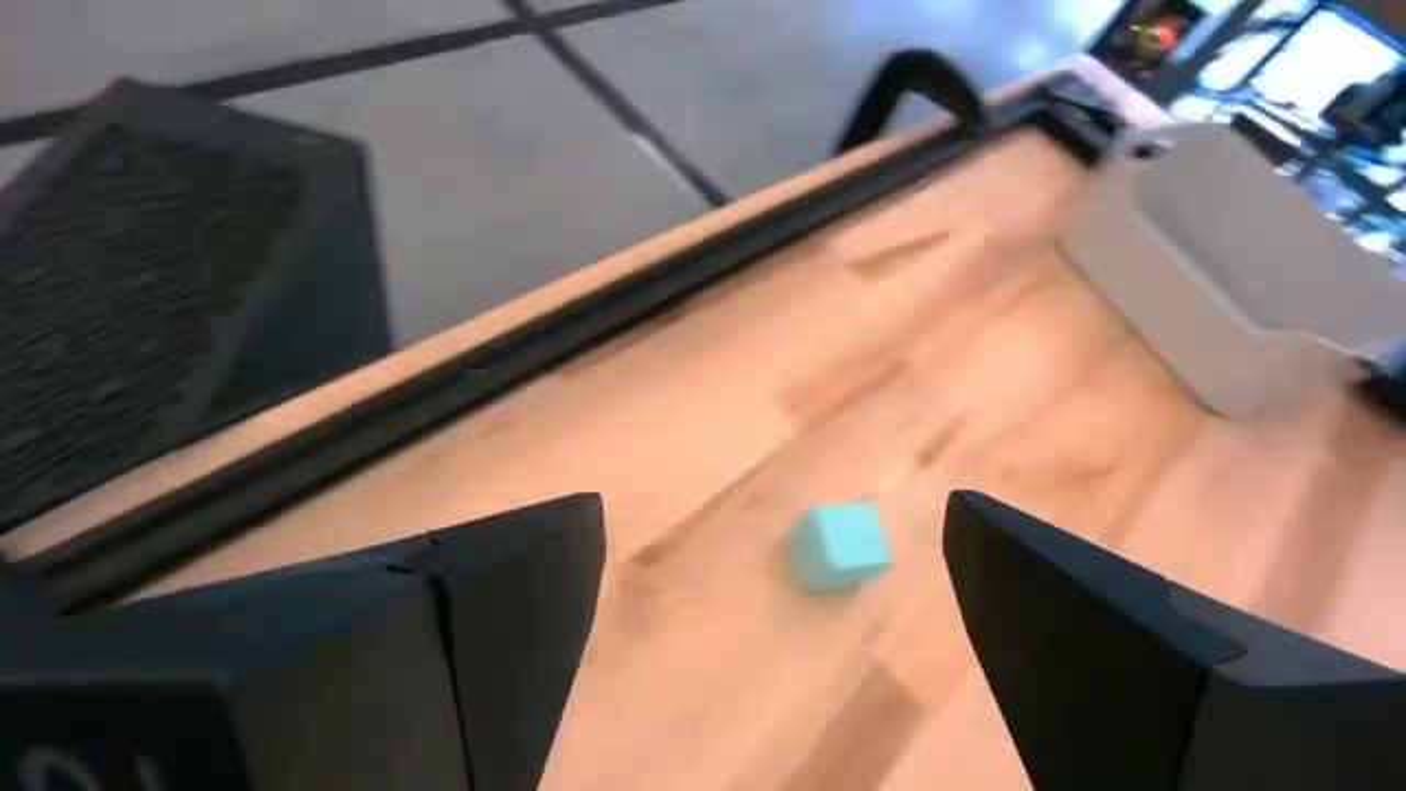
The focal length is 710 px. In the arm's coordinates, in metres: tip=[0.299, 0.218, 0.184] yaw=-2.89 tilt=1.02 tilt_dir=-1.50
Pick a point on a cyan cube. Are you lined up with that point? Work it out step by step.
Cyan cube: at (842, 556)
Going straight down, the gripper lands at: (591, 759)
Error right in the image ≈ 0.093 m
Error up in the image ≈ 0.075 m
Image right, in the arm's axes = (cos(yaw), sin(yaw)) = (cos(-2.89), sin(-2.89)) = (-0.969, -0.249)
Image up, in the arm's axes = (-sin(yaw), cos(yaw)) = (0.249, -0.969)
Move = error right × image right + error up × image up = 0.093 × (-0.969, -0.249) + 0.075 × (0.249, -0.969) = (-0.071, -0.096) m
New position = tip + move = (0.299, 0.218) + (-0.071, -0.096) = (0.228, 0.122) m
Length of the move = √((-0.071)² + (-0.096)²) = 0.119 m
Lined up (within 0.02 m)? 0.119 ≥ 0.02, so no
